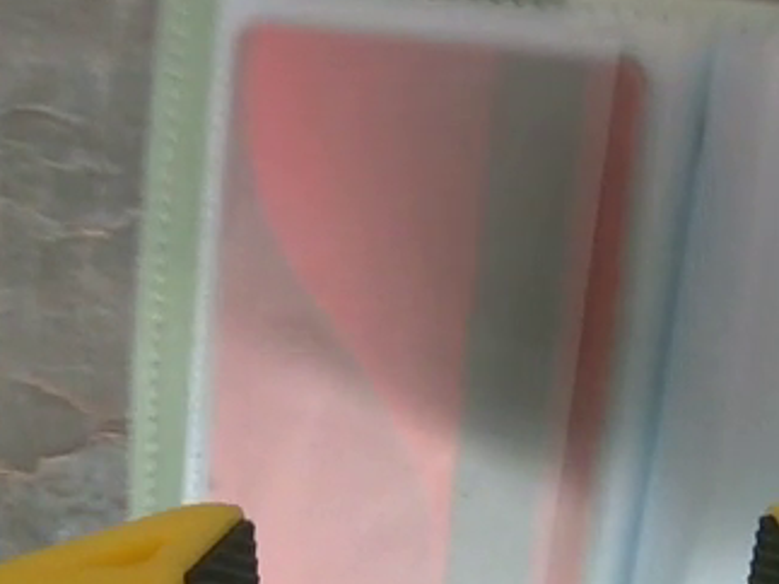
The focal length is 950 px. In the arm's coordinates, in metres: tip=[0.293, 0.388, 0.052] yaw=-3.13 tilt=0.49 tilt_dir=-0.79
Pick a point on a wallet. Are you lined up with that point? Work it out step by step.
Wallet: at (541, 281)
Going straight down, the gripper lands at: (572, 455)
Gap right in the picture ≈ -0.005 m
Gap up in the picture ≈ 0.022 m
Picture right, in the arm's axes = (cos(yaw), sin(yaw)) = (cos(-3.13), sin(-3.13)) = (-1.000, -0.012)
Picture up, in the arm's axes = (-sin(yaw), cos(yaw)) = (0.012, -1.000)
Move = gap right * picture right + gap up * picture up = -0.005 * (-1.000, -0.012) + 0.022 * (0.012, -1.000) = (0.005, -0.022) m
New position = tip + move = (0.293, 0.388) + (0.005, -0.022) = (0.298, 0.366) m
Length of the move = sqrt(0.005^2 + (-0.022)^2) = 0.023 m
Lined up (within 0.02 m)? 0.023 >= 0.02, so no
